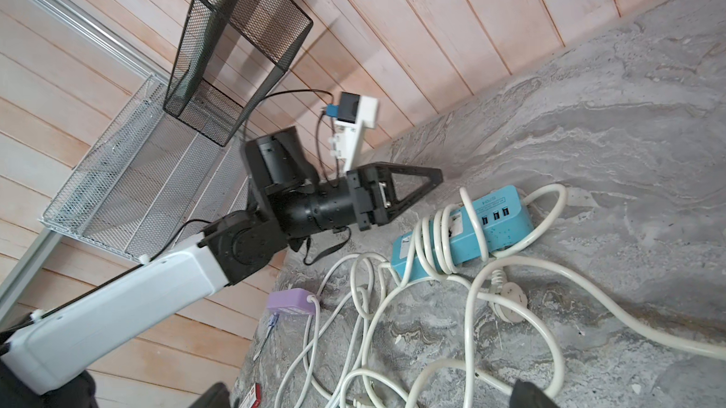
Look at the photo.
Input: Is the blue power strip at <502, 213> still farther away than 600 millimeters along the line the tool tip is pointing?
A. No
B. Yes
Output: A. No
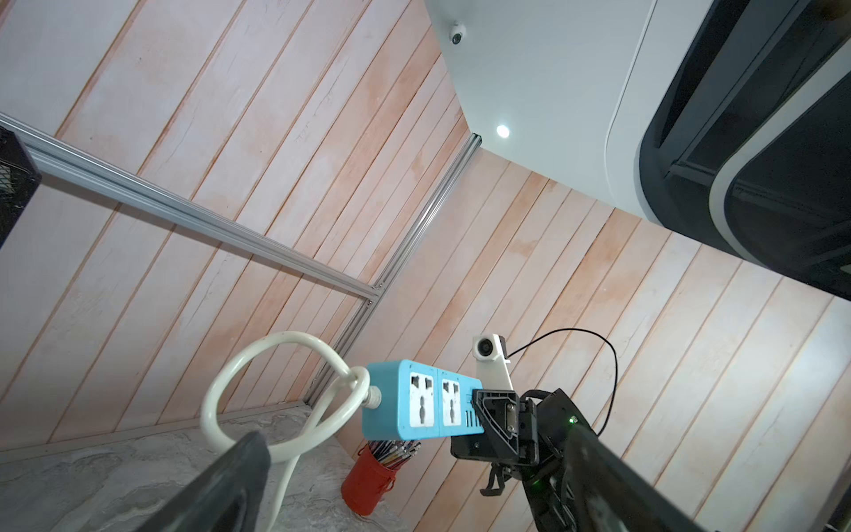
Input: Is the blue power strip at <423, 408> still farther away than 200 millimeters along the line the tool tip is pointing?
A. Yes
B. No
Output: B. No
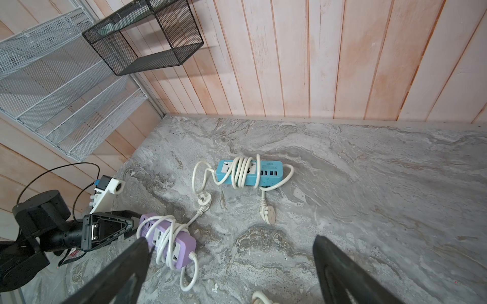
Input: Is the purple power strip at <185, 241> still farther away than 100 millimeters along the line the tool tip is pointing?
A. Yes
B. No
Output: A. Yes
